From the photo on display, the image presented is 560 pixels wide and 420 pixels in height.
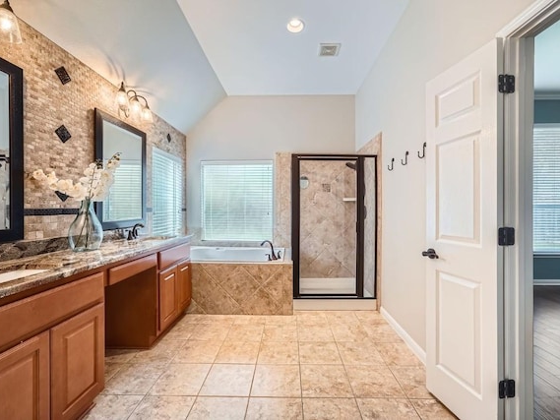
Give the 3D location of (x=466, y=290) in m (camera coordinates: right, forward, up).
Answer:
(1.04, 1.47, -0.45)

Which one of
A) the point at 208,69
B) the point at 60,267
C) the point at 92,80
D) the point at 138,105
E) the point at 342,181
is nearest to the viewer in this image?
the point at 60,267

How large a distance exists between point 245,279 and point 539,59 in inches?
168

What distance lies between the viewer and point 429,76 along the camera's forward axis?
2.00 meters

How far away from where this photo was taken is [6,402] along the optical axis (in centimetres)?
108

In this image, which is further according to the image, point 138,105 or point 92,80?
point 138,105

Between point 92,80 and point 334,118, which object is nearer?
point 92,80

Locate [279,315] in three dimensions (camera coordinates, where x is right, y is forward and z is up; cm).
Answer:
(-1, 304, -120)

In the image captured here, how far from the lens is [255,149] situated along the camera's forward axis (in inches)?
169

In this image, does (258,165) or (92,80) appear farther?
(258,165)

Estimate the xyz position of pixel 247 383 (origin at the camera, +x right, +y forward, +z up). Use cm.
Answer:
(-22, 187, -121)

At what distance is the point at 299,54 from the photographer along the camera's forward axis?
10.2 feet

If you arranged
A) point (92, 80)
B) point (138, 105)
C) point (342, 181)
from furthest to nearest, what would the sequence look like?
point (342, 181), point (138, 105), point (92, 80)

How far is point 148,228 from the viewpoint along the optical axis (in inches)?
127

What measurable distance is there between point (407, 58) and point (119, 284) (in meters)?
3.21

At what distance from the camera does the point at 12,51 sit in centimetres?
163

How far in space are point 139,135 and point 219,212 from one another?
1756 mm

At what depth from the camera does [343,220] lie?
4.14m

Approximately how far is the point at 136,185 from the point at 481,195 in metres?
3.06

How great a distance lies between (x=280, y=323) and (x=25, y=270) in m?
2.14

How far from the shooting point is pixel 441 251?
5.39ft

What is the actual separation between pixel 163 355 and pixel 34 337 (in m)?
1.22

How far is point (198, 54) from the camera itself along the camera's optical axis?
2.98 m
